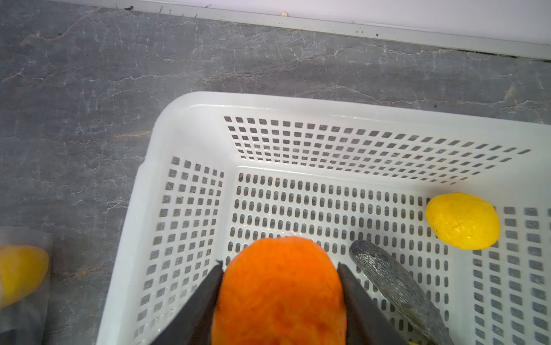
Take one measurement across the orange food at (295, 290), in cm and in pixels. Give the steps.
Physical span ≈ 4.8 cm
Edges: (220, 290), (342, 290)
Span in pixels = 342 − 220 = 122 px
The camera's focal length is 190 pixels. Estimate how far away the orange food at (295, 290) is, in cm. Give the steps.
Depth = focal length × physical span ÷ span in pixels = 190 × 4.8 ÷ 122 = 7.5 cm
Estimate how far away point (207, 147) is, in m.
0.20
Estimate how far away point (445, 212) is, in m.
0.19
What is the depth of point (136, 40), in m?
0.30
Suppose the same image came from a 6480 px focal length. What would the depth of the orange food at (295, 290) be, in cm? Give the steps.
Depth = focal length × physical span ÷ span in pixels = 6480 × 4.8 ÷ 122 = 255.0 cm
